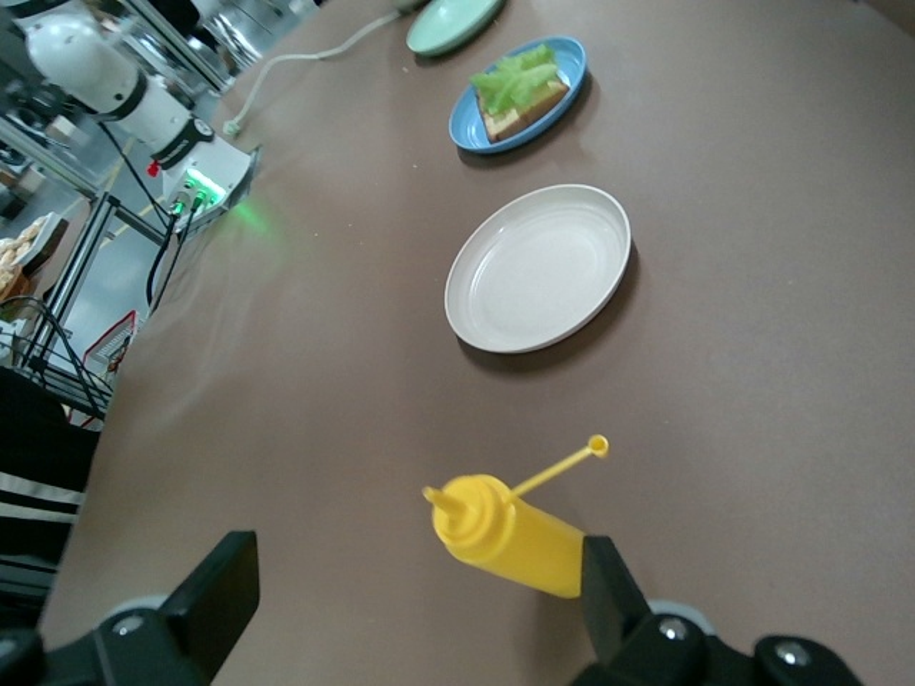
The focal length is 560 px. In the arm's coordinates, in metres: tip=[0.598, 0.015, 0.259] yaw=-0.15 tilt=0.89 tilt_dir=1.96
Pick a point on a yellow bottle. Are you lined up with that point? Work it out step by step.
Yellow bottle: pixel (488, 528)
Spot straight below the gripper: (664, 639)
Offset right in the picture ≈ -0.039 m
Offset up in the picture ≈ 0.040 m
Picture right, in the arm's axes = (cos(yaw), sin(yaw)) = (cos(-0.15), sin(-0.15)) = (0.989, -0.149)
Picture up, in the arm's axes = (-sin(yaw), cos(yaw)) = (0.149, 0.989)
Move = offset right × picture right + offset up × picture up = -0.039 × (0.989, -0.149) + 0.040 × (0.149, 0.989) = (-0.033, 0.045) m
Target = tip + move = (0.598, 0.015) + (-0.033, 0.045) = (0.565, 0.060) m
Length of the move = √((-0.033)² + 0.045²) = 0.056 m
Lined up (within 0.02 m)? 0.056 ≥ 0.02, so no
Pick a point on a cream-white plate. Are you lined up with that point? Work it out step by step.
Cream-white plate: pixel (541, 265)
Spot straight below the gripper: (664, 639)
Offset right in the picture ≈ -0.048 m
Offset up in the picture ≈ 0.343 m
Picture right, in the arm's axes = (cos(yaw), sin(yaw)) = (cos(-0.15), sin(-0.15)) = (0.989, -0.149)
Picture up, in the arm's axes = (-sin(yaw), cos(yaw)) = (0.149, 0.989)
Move = offset right × picture right + offset up × picture up = -0.048 × (0.989, -0.149) + 0.343 × (0.149, 0.989) = (0.004, 0.346) m
Target = tip + move = (0.598, 0.015) + (0.004, 0.346) = (0.602, 0.361) m
Length of the move = √(0.004² + 0.346²) = 0.346 m
Lined up (within 0.02 m)? 0.346 ≥ 0.02, so no
